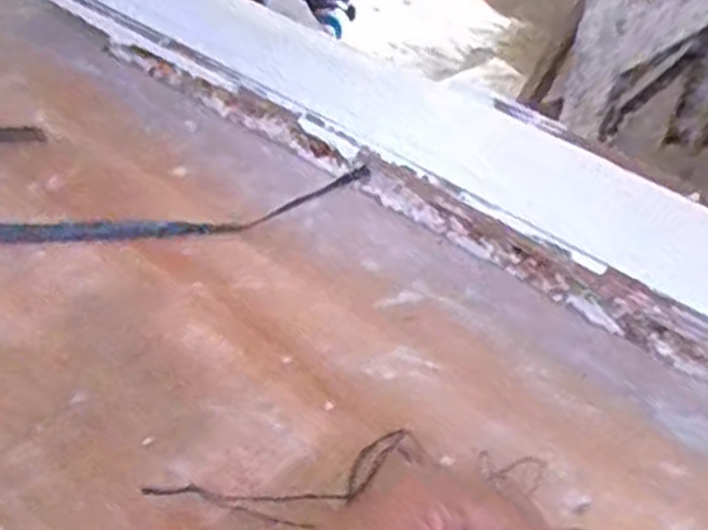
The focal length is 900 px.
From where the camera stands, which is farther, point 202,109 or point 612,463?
point 202,109

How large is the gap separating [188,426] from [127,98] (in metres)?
0.359

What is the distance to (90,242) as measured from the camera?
59.6 cm

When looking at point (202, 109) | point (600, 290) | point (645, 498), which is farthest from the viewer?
point (202, 109)

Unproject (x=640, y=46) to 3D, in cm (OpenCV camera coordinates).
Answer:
(41.7, -31.9, 142.9)

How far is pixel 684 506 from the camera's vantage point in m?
0.482

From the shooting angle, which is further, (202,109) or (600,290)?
(202,109)

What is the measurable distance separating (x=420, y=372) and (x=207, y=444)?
13.5 centimetres

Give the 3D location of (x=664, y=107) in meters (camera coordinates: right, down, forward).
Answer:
(0.641, -0.324, 2.015)

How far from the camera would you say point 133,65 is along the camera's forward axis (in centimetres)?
76.2

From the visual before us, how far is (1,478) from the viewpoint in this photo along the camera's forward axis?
455mm

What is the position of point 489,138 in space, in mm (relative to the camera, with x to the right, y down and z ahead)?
(95, -89, 678)

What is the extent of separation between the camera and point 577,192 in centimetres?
65.3

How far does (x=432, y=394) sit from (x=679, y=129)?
175.2 centimetres

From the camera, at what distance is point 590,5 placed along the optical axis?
1.444 m

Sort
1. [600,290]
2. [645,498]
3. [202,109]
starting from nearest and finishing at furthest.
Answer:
[645,498] → [600,290] → [202,109]

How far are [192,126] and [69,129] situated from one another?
0.097m

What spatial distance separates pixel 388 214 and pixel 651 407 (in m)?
0.219

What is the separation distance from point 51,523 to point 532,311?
12.51 inches

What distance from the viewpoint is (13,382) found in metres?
0.502

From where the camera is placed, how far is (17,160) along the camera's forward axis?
2.160 ft

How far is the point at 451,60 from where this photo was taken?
235.9 centimetres
